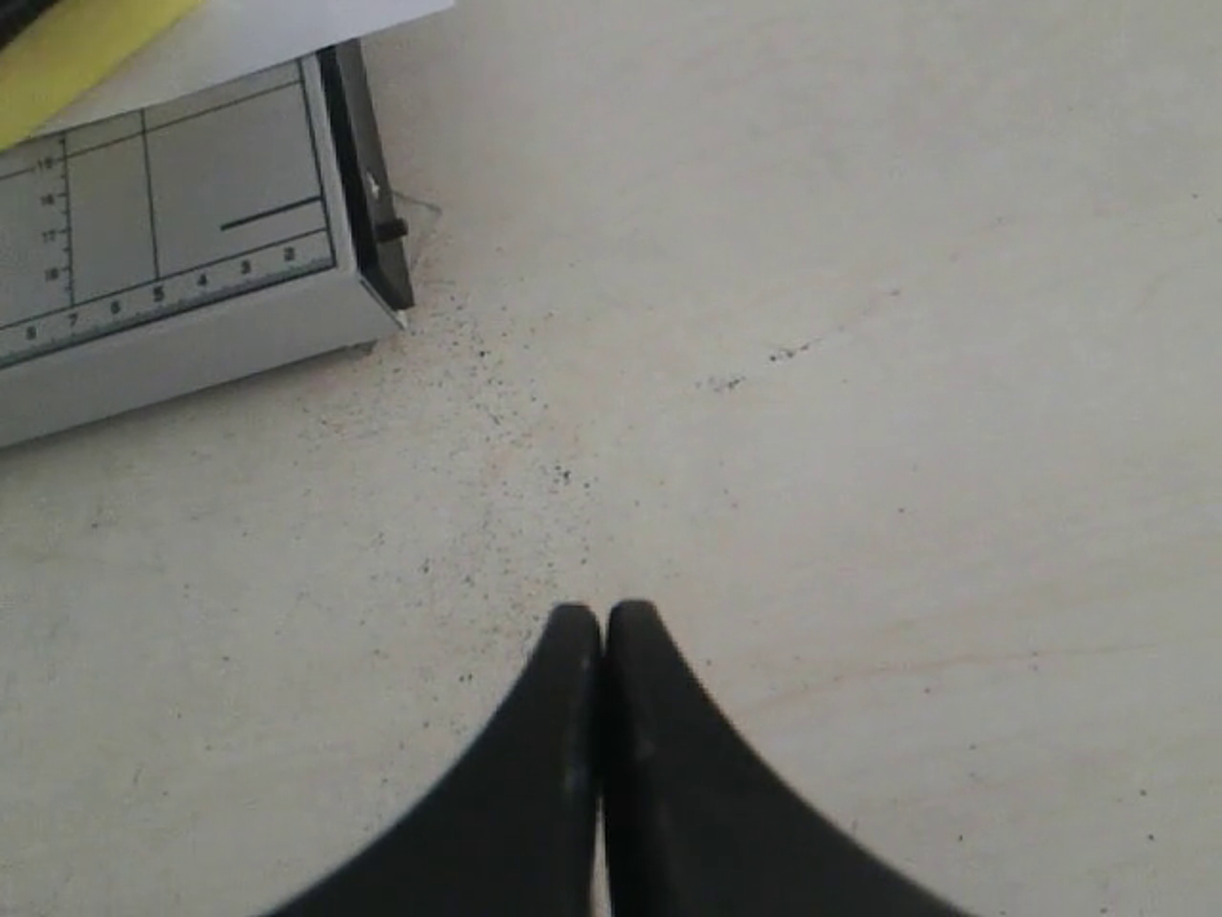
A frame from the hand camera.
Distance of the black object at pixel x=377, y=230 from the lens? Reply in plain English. The black object at pixel x=377, y=230 lies at roughly 20.8 cm from the camera.
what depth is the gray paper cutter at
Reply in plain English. The gray paper cutter appears at a camera distance of 20.8 cm.
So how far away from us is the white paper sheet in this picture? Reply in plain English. The white paper sheet has a depth from the camera of 22.6 cm.
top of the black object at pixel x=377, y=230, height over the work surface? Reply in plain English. The top of the black object at pixel x=377, y=230 is 3.6 cm above the work surface.
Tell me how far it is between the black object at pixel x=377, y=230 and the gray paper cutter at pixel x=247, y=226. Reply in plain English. The direct distance between the black object at pixel x=377, y=230 and the gray paper cutter at pixel x=247, y=226 works out to 2.8 cm.
